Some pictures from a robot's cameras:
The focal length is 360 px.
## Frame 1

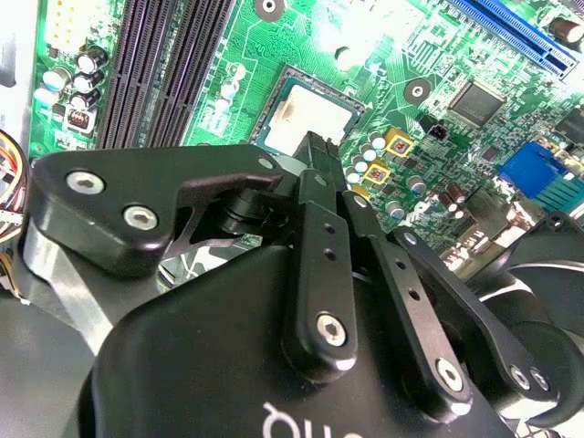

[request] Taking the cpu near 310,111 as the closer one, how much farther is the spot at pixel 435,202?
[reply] About 1.7 inches.
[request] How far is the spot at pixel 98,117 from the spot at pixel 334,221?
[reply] About 5.1 inches.
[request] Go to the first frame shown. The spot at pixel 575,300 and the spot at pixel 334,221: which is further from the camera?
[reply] The spot at pixel 575,300.
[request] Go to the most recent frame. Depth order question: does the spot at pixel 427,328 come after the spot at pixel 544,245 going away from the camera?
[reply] Nope.
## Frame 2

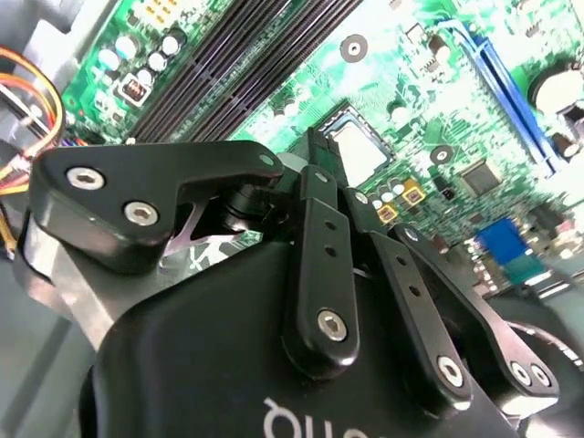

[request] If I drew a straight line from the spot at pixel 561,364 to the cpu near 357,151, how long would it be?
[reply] About 5.3 inches.
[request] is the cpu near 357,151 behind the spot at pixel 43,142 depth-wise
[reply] Yep.
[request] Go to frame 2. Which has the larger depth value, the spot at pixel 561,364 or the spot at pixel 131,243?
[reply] The spot at pixel 561,364.
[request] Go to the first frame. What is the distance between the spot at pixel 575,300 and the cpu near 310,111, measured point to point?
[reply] About 5.1 inches.
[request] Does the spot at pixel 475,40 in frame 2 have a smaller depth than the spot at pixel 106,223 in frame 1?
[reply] Nope.
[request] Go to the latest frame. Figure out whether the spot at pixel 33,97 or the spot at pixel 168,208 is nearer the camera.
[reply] The spot at pixel 168,208.
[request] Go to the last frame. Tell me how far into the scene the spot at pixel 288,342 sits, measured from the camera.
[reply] About 2.6 inches.
